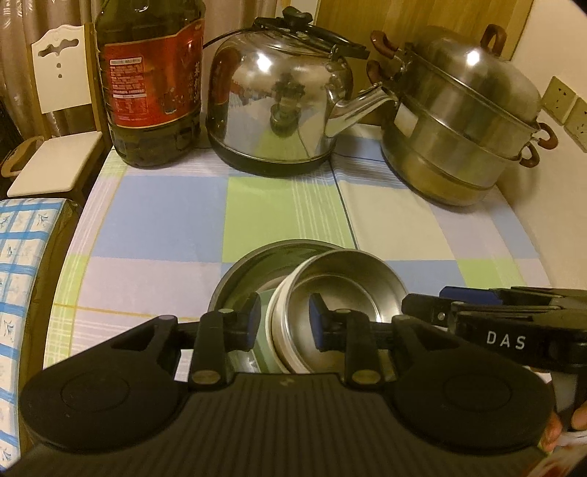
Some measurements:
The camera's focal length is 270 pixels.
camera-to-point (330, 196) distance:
414 millimetres
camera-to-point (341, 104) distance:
333 millimetres
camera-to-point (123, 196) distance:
350 millimetres
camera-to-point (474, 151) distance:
333 millimetres
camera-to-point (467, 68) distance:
267 millimetres
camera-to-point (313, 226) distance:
374 millimetres
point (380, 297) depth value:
228 millimetres
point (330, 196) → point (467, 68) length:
295 millimetres
